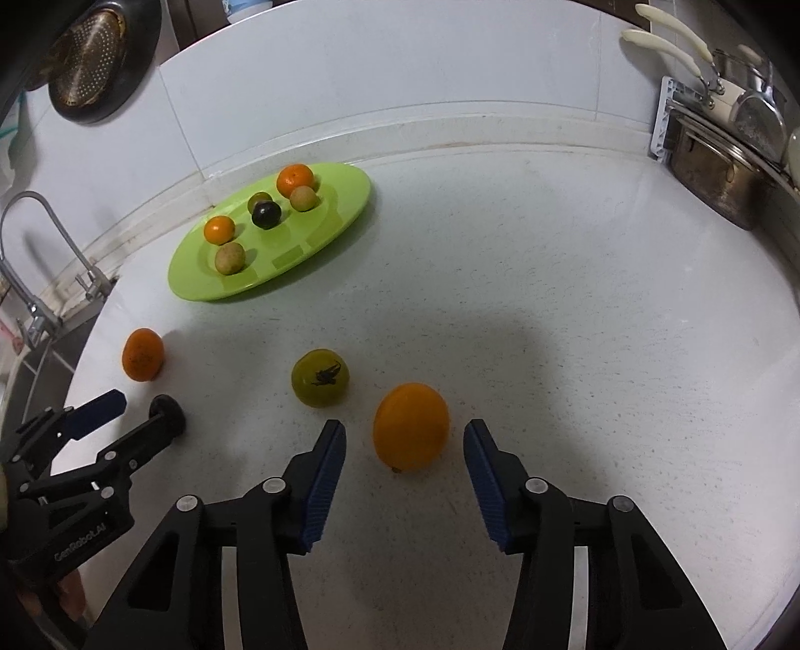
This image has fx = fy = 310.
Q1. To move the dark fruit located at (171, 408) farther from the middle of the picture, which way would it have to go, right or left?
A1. Left

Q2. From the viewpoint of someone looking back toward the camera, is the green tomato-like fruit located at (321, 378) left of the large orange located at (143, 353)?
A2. Yes

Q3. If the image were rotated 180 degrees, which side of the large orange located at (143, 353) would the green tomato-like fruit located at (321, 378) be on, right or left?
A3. Left

